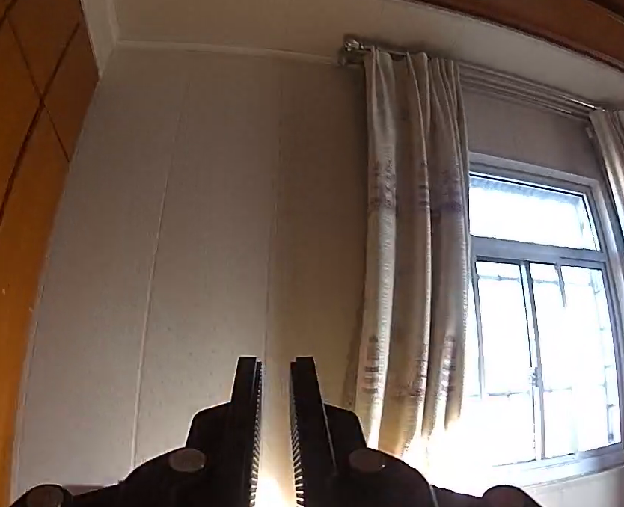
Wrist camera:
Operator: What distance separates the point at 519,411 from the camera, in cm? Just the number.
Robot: 166.5
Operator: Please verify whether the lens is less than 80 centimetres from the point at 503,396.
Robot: No.
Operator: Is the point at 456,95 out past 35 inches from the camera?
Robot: Yes.
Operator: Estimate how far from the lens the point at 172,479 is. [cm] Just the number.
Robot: 7.2
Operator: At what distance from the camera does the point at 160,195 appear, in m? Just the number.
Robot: 1.588
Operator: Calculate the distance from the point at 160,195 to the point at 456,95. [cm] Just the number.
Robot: 128.5
